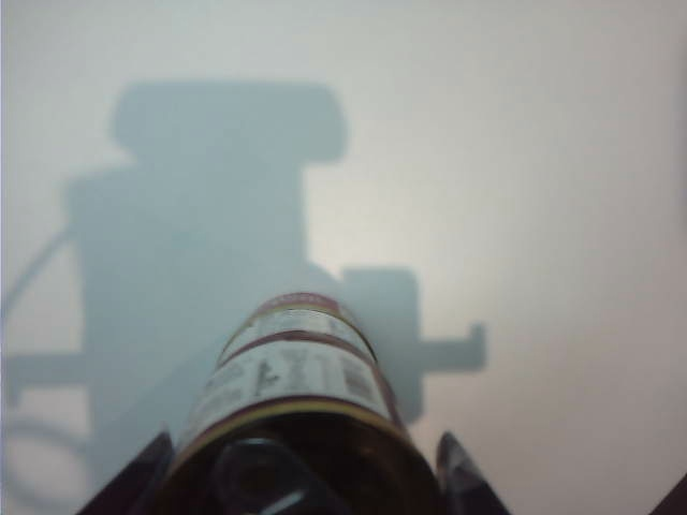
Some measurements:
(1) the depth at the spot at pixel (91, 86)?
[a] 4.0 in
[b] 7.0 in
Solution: [b]
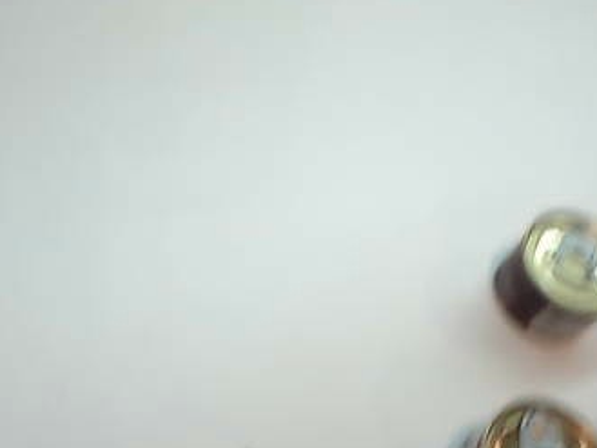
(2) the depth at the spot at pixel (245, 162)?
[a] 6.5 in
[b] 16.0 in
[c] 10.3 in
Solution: [b]
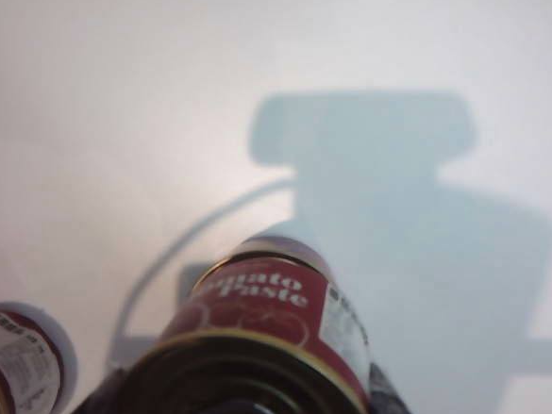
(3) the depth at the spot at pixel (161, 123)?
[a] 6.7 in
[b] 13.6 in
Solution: [a]
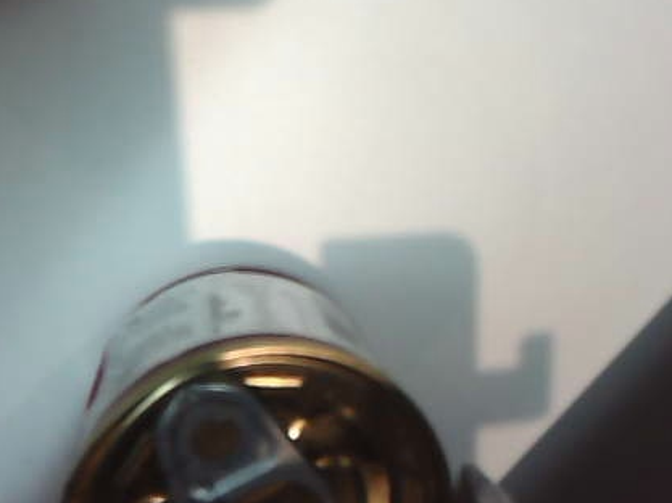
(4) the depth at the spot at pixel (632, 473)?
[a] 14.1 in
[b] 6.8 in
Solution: [b]
